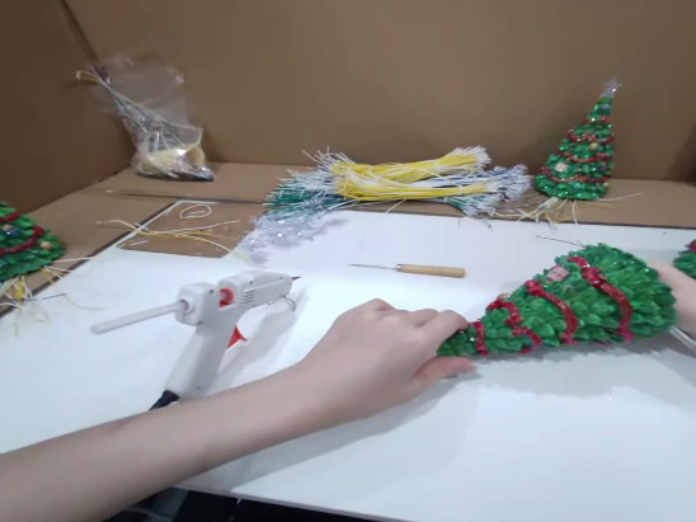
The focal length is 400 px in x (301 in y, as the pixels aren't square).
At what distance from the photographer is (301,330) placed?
367 millimetres

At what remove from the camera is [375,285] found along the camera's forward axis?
40.8 cm

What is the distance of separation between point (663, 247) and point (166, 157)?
0.709 metres

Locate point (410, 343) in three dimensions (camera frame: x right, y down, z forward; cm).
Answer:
(3.9, 6.7, 24.7)

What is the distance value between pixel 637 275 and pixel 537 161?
401 mm

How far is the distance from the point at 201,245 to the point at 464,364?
352 mm

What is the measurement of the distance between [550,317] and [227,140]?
62.3cm

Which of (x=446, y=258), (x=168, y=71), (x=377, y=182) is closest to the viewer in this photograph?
(x=446, y=258)

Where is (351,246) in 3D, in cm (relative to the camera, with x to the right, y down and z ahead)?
(0.5, -2.4, 47.5)

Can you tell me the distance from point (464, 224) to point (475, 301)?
17.2 centimetres

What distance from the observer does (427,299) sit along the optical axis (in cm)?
38.4

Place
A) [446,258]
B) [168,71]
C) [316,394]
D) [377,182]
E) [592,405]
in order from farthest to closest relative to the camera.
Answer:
1. [168,71]
2. [377,182]
3. [446,258]
4. [592,405]
5. [316,394]

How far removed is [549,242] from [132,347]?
0.451 m

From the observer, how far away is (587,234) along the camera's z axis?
46.1 cm

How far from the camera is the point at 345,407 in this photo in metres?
0.249

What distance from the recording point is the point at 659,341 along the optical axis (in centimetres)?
32.4

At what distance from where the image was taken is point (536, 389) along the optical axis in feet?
0.959

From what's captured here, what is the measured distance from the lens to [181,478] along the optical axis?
8.76 inches

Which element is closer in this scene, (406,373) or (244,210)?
(406,373)

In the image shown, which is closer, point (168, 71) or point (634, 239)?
point (634, 239)

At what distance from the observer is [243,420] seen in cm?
23.1

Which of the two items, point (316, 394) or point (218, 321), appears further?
point (218, 321)

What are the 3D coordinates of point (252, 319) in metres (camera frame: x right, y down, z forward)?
(-0.087, 0.071, 0.382)
